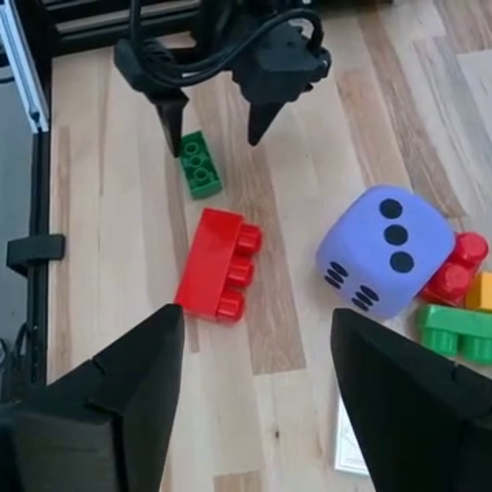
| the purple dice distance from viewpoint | 324 mm |
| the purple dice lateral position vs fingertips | Right: 112 mm |
